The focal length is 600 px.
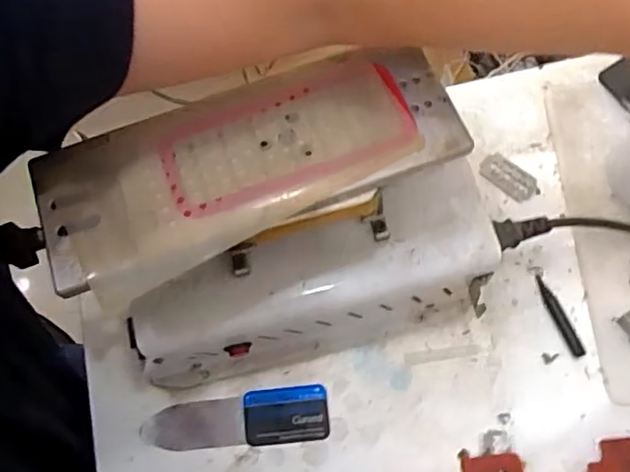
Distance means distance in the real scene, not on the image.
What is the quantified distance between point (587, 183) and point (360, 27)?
10.16 inches

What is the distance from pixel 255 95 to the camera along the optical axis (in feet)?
0.99

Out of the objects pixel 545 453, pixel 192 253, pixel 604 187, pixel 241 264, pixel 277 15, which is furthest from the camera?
pixel 604 187

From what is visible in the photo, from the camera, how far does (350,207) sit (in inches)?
11.49

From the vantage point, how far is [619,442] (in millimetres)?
376

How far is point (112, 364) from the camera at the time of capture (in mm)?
405

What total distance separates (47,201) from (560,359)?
328 millimetres

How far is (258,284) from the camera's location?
1.102ft

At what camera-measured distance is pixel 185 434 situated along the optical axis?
1.284ft

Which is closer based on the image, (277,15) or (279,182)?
(277,15)

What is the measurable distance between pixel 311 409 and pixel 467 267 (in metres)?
0.14

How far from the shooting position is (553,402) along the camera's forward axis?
1.283ft

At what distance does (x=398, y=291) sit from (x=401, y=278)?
16 mm

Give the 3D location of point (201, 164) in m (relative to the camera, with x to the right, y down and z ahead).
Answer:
(-0.054, -0.034, 0.288)

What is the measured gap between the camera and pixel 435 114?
11.69 inches

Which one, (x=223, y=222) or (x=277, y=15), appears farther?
(x=223, y=222)

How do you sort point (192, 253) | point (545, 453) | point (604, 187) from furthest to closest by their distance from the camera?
point (604, 187)
point (545, 453)
point (192, 253)

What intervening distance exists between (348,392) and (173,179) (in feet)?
0.64

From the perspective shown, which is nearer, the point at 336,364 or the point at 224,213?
the point at 224,213

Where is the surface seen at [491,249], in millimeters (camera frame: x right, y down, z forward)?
(101, 8, 345)

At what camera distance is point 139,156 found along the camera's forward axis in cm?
29.2

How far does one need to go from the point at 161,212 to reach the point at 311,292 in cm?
10.3

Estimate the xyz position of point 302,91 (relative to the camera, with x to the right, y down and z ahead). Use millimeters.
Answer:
(-6, -72, 300)
